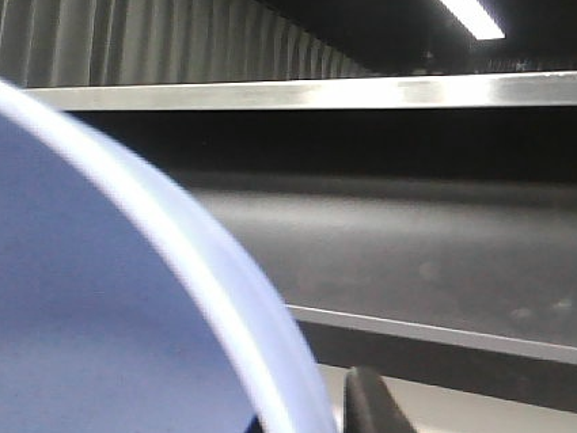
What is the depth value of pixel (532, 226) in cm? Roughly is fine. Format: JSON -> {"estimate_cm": 29}
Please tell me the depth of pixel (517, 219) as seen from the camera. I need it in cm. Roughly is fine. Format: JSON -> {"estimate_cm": 29}
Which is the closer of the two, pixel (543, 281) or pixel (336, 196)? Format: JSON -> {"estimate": "pixel (543, 281)"}
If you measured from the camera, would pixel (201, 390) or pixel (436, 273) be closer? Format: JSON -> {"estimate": "pixel (201, 390)"}
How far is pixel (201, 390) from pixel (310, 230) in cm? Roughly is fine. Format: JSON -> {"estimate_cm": 20}
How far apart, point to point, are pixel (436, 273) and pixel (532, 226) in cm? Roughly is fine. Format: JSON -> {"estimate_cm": 5}
